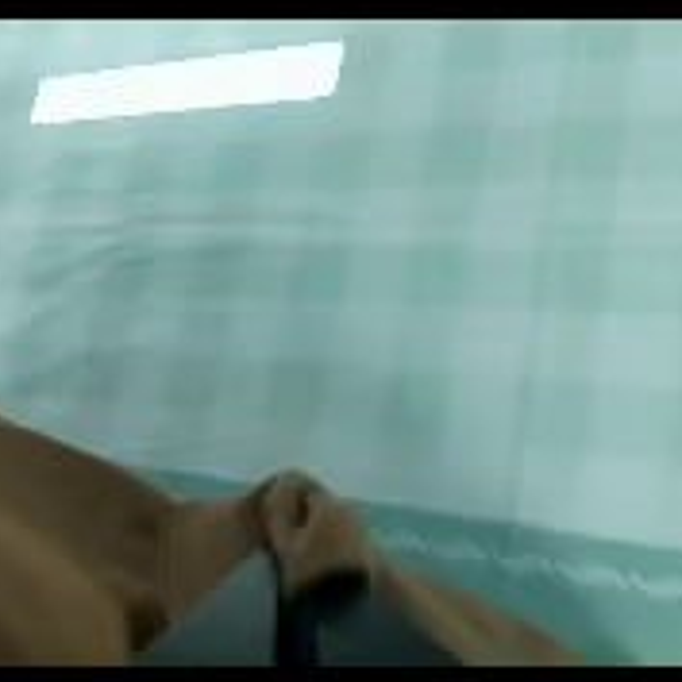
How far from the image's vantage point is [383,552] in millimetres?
487

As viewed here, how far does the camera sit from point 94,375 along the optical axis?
61.5cm

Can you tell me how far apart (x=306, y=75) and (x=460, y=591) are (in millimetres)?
365

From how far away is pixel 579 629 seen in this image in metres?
0.43

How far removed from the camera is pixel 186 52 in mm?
678

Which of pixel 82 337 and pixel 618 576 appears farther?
pixel 82 337

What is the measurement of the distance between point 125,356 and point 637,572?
0.36 m

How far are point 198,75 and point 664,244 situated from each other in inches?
14.18

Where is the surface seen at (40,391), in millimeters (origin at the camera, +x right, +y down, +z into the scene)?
(-219, 36, 631)

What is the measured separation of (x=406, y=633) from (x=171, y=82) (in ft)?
1.97

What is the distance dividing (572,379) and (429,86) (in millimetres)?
218

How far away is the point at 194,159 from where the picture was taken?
0.64 meters

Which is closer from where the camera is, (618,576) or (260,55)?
(618,576)

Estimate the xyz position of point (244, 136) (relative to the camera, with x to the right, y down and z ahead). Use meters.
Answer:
(-0.068, -0.144, 0.627)

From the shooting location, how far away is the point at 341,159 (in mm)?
588

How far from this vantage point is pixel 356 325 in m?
0.54

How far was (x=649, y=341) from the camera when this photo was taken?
471mm

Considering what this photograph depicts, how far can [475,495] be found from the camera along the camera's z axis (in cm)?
47.8

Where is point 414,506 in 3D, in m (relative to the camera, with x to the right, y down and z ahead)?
(0.041, 0.092, 0.489)

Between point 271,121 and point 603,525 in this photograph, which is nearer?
point 603,525

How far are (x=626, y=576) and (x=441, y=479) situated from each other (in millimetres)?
106
